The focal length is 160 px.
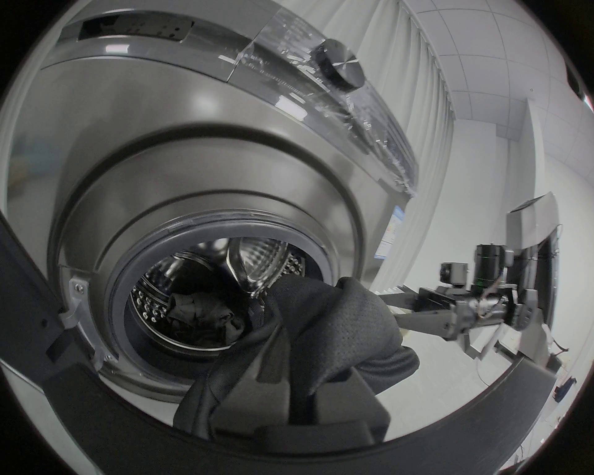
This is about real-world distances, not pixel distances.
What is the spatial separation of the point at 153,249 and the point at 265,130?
12.8 cm

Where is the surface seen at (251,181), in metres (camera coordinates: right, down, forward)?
(-0.037, -0.046, 0.128)

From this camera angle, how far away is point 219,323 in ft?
1.055

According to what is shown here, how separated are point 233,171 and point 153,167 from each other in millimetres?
60

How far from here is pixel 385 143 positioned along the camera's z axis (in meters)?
0.177

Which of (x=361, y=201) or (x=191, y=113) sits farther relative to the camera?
(x=361, y=201)

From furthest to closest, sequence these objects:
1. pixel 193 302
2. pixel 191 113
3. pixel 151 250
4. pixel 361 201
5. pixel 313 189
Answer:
pixel 193 302 > pixel 361 201 > pixel 313 189 > pixel 151 250 > pixel 191 113

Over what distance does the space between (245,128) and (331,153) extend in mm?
85

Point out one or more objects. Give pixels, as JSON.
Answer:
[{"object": "perforated steel drum", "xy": [260, 259]}]

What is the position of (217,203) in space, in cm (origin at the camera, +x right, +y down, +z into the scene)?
(-6.3, -2.7, 12.1)

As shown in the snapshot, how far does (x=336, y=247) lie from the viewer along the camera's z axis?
0.737 feet

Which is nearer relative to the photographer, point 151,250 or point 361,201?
point 151,250

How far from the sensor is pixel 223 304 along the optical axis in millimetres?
377

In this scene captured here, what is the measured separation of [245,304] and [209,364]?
0.221 meters

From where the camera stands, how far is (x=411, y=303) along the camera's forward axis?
0.217m

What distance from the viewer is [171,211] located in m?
0.104

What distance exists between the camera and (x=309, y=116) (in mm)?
119

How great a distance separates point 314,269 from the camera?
0.751ft
